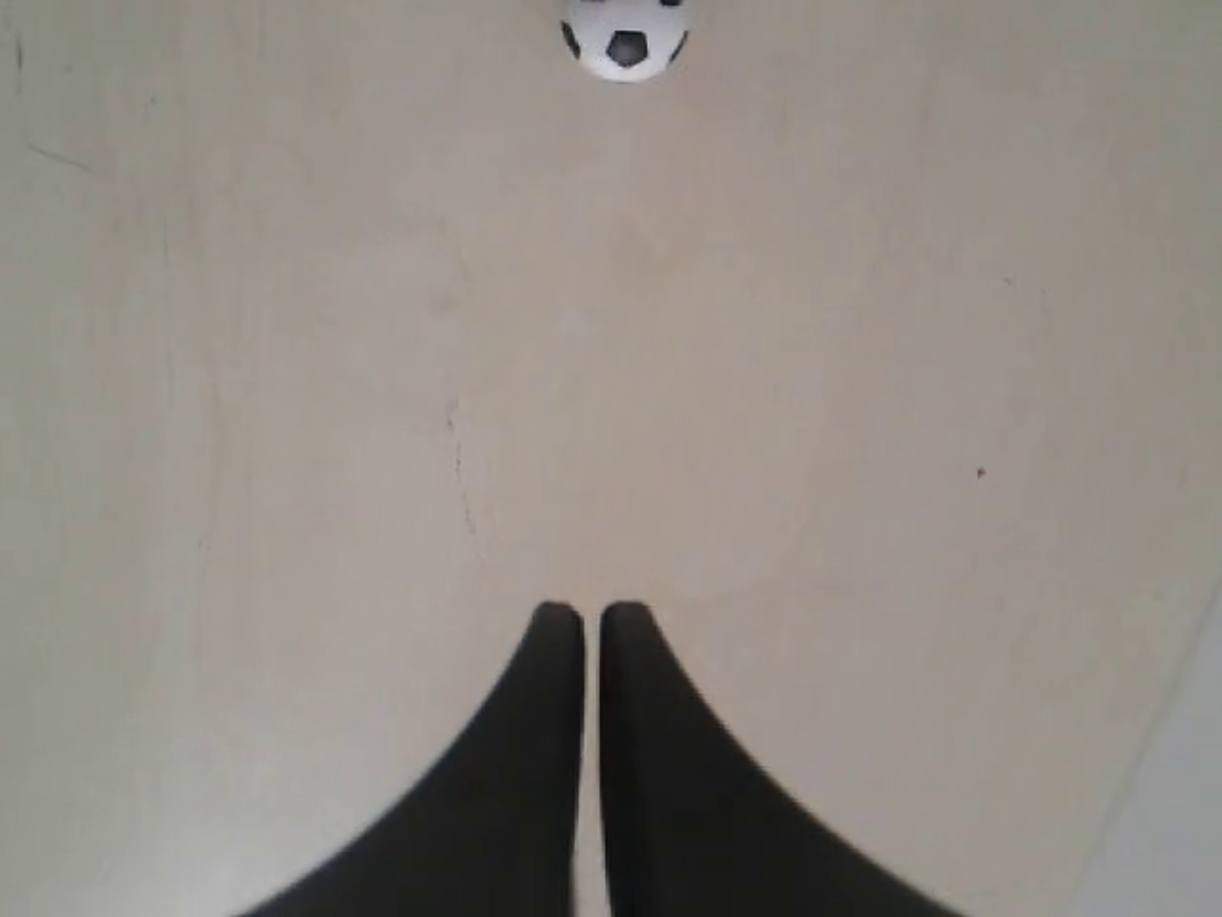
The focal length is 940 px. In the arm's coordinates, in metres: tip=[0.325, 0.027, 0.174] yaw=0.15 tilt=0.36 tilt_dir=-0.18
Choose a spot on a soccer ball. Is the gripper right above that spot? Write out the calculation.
Soccer ball: pixel (625, 39)
Where the gripper would land: (389, 258)
Error right in the image ≈ 0.058 m
Error up in the image ≈ 0.061 m
Image right, in the arm's axes = (cos(yaw), sin(yaw)) = (cos(0.15), sin(0.15)) = (0.989, 0.149)
Image up, in the arm's axes = (-sin(yaw), cos(yaw)) = (-0.149, 0.989)
Move = error right × image right + error up × image up = 0.058 × (0.989, 0.149) + 0.061 × (-0.149, 0.989) = (0.048, 0.069) m
New position = tip + move = (0.325, 0.027) + (0.048, 0.069) = (0.373, 0.096) m
Length of the move = √(0.048² + 0.069²) = 0.084 m
Lined up (within 0.02 m)? 0.084 ≥ 0.02, so no
